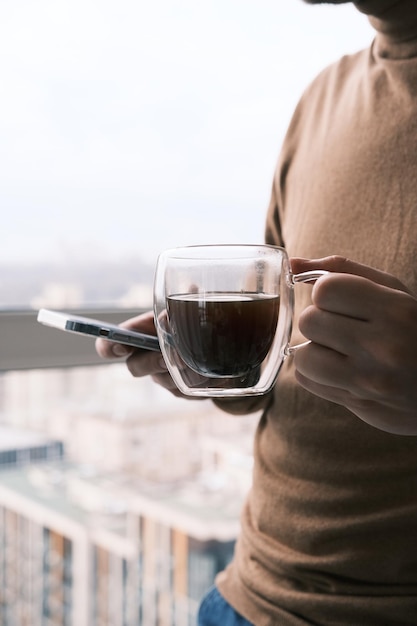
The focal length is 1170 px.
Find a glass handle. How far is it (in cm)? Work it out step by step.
Location: (303, 280)
Endpoints: (290, 355), (310, 271)
Size in pixels = √((310 - 290)² + (355 - 271)²) = 86 px
True size ≈ 5.7 cm
Depth = focal length × true size / size in pixels = 1170 × 5.7 / 86 = 77.5 cm
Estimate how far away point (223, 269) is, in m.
0.76
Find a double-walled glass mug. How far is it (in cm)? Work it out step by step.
Location: (224, 317)
Endpoints: (212, 395), (236, 245)
Size in pixels = √((236 - 212)² + (395 - 245)²) = 152 px
True size ≈ 10.1 cm
Depth = focal length × true size / size in pixels = 1170 × 10.1 / 152 = 77.7 cm
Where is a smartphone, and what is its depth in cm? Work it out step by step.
Location: (97, 329)
Endpoints: (38, 314), (158, 344)
Size in pixels = √((158 - 38)² + (344 - 314)²) = 124 px
True size ≈ 9.2 cm
Depth = focal length × true size / size in pixels = 1170 × 9.2 / 124 = 86.8 cm
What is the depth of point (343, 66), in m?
1.10
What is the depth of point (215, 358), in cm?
78.2
